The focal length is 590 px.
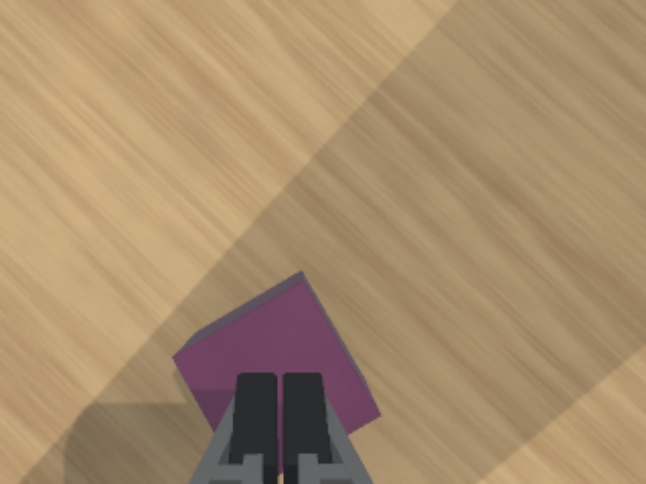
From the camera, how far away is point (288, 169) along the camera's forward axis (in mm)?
213

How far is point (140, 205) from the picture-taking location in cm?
21.1

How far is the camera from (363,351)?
0.710 ft

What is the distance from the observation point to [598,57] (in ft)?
0.715

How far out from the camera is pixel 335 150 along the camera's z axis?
214 millimetres

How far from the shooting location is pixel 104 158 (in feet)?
0.689

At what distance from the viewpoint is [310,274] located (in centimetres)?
21.5
